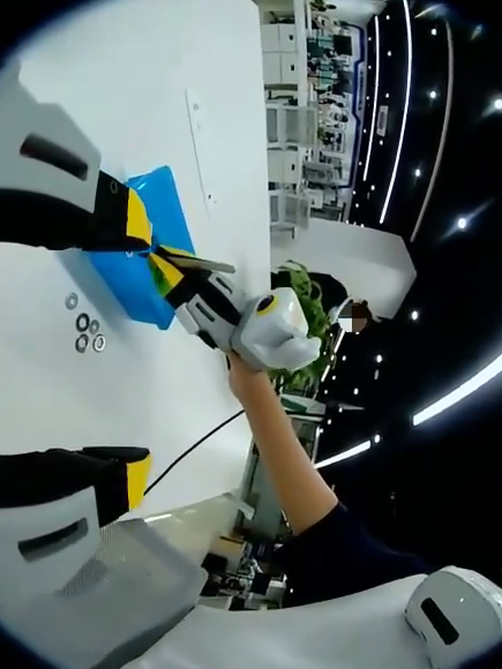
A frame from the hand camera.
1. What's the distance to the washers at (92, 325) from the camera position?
225 mm
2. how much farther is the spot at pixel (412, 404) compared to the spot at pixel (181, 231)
2645 mm
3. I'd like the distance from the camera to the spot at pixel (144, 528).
304 mm
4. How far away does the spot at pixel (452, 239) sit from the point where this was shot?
2167 mm
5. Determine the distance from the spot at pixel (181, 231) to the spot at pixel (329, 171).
3315 mm
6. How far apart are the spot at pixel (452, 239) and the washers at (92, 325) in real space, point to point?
3614 mm
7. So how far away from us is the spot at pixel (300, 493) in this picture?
243 mm
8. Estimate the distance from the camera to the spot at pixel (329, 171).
2621 mm
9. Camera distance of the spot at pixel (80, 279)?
196 mm
